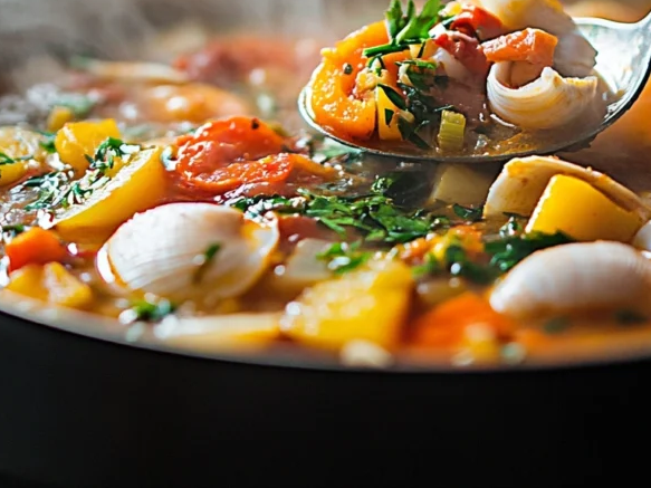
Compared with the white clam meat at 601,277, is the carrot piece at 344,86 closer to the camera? No.
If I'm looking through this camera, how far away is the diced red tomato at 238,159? Depth: 46.6 cm.
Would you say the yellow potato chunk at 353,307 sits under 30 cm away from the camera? No.
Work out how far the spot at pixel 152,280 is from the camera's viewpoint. Roughly 40.6 cm.
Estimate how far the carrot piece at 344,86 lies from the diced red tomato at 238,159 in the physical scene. 3.3 cm
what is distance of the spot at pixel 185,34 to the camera The depth is 59.6 cm.
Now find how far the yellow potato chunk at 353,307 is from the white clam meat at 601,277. Approximately 5.3 cm.
